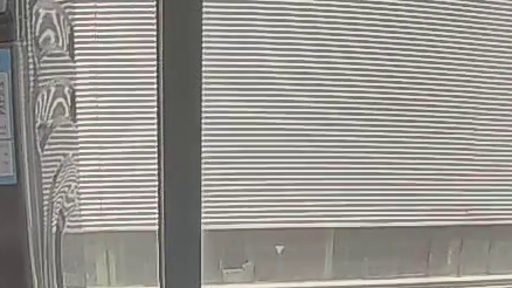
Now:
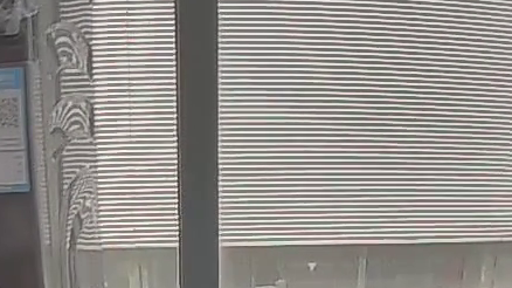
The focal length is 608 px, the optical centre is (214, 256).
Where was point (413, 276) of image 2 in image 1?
[391, 265]
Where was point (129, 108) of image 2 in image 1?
[103, 88]
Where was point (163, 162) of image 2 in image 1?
[139, 146]
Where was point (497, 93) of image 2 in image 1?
[475, 80]
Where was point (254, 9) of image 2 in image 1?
out of view
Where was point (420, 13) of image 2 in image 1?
out of view
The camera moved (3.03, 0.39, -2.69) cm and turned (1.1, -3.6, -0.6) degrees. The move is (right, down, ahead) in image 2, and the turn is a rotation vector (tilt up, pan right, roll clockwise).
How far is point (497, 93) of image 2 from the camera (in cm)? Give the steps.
Match in image 1: (475, 80)
Lens distortion: too large to triangulate
Depth ≈ 117.8 cm
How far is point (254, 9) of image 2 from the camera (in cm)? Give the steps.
Match in image 1: out of view, so can't triangulate
Depth ≈ 110.4 cm
